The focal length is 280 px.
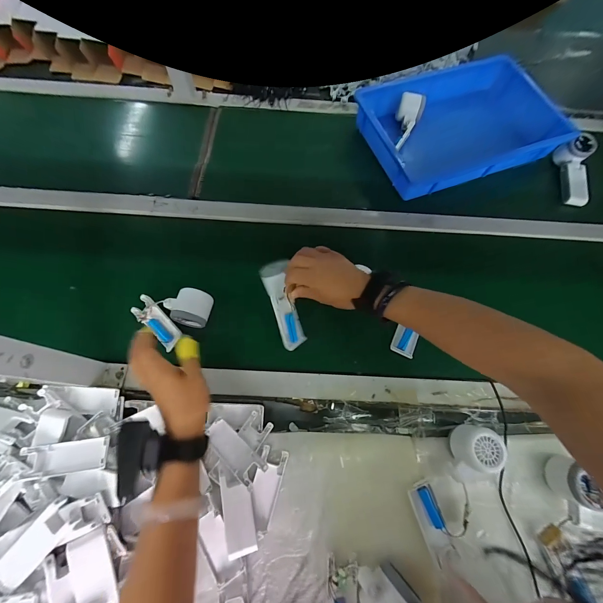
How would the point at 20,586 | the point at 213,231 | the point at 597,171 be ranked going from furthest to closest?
the point at 597,171, the point at 213,231, the point at 20,586

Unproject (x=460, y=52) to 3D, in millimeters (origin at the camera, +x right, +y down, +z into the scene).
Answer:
(430, -671, 756)

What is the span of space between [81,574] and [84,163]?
130.6cm

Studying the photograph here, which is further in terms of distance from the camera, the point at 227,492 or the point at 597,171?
the point at 597,171

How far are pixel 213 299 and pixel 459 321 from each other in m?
0.38

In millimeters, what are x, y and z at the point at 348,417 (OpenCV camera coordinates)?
(75, 186, 448)

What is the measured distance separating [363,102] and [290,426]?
2.223 ft

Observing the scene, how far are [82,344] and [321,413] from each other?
419mm

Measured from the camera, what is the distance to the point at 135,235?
55.5 cm

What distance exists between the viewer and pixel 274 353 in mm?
488

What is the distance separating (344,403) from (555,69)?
5.522ft

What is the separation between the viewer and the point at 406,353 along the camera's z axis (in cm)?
48.2

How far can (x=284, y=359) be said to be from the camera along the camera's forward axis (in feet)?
1.59

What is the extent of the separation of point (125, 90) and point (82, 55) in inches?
4.71

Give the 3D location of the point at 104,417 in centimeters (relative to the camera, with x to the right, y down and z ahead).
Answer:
(-28.8, 17.0, 40.8)

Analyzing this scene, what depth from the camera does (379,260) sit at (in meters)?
0.67

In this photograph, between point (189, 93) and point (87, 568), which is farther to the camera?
point (189, 93)

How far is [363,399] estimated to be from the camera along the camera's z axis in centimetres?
46.0

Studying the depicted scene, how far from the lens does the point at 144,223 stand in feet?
1.84

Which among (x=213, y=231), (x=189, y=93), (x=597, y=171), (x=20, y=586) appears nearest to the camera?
(x=20, y=586)

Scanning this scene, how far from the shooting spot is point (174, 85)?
673 millimetres

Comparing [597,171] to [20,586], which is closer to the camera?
[20,586]

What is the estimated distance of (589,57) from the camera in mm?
1041
